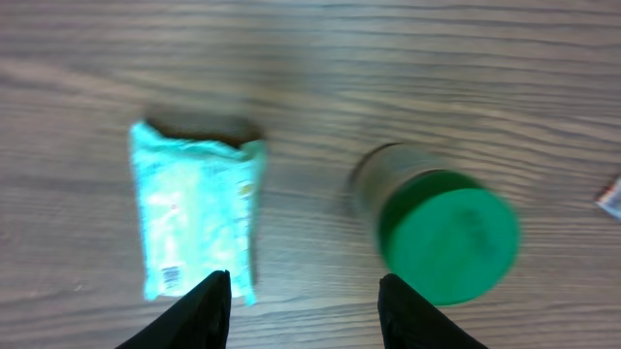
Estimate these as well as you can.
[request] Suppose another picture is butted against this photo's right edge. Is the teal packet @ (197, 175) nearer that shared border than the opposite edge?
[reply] No
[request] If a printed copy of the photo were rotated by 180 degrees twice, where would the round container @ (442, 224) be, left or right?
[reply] Right
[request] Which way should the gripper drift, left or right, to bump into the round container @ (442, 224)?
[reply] Right
